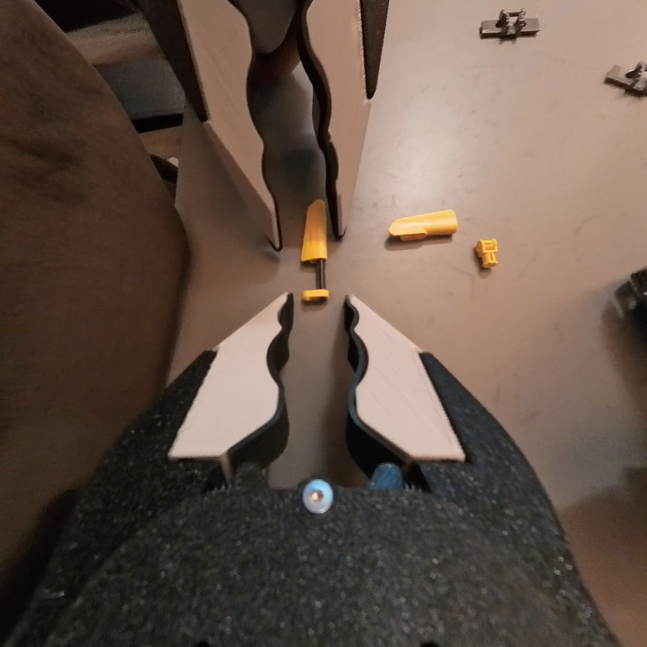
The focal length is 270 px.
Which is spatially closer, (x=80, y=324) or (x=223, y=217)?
(x=80, y=324)

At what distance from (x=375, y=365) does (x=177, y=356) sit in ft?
0.400

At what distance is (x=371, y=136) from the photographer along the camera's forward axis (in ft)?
0.597

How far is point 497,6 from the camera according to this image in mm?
199

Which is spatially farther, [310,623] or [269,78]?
[269,78]

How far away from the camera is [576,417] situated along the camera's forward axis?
134 mm

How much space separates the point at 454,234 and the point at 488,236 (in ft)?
0.064

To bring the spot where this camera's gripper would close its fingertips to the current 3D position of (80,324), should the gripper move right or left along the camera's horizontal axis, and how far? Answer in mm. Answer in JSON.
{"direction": "left", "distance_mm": 111}

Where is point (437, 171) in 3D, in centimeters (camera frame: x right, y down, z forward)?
(7.2, -9.6, 17.2)

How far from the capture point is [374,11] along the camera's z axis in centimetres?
11.5

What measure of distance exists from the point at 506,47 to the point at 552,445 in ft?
0.854

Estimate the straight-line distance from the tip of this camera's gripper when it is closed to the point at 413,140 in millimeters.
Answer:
124

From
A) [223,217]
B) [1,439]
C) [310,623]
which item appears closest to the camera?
[310,623]

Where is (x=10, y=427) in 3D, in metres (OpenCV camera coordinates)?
(-0.117, 0.039, 0.101)

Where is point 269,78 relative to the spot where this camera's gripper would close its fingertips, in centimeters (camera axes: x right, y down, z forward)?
(-3.6, -14.9, 2.9)

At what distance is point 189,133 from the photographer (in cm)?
19.3

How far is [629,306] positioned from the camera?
0.473 ft

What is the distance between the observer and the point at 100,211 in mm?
136

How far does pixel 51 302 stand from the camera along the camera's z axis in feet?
0.384

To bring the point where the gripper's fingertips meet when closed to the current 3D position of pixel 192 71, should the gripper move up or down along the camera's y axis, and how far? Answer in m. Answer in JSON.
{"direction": "up", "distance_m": 0.087}

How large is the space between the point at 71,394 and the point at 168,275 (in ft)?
0.241

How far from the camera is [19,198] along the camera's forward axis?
0.113 metres

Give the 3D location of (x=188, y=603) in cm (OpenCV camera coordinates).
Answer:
(-2.0, 4.1, 4.0)

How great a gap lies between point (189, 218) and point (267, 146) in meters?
0.073

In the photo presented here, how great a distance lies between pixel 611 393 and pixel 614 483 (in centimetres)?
4.1

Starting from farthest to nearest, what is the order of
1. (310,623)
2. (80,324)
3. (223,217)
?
(223,217) → (80,324) → (310,623)
